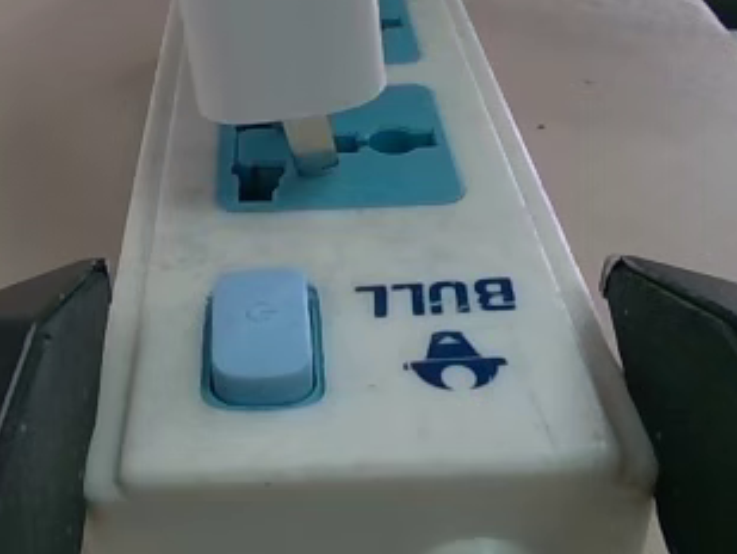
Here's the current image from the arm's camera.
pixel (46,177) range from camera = 7.4 inches.
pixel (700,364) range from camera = 3.4 inches.
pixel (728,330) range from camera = 3.2 inches.
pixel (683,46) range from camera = 9.5 inches.
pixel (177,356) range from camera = 4.0 inches.
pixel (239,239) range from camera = 4.7 inches.
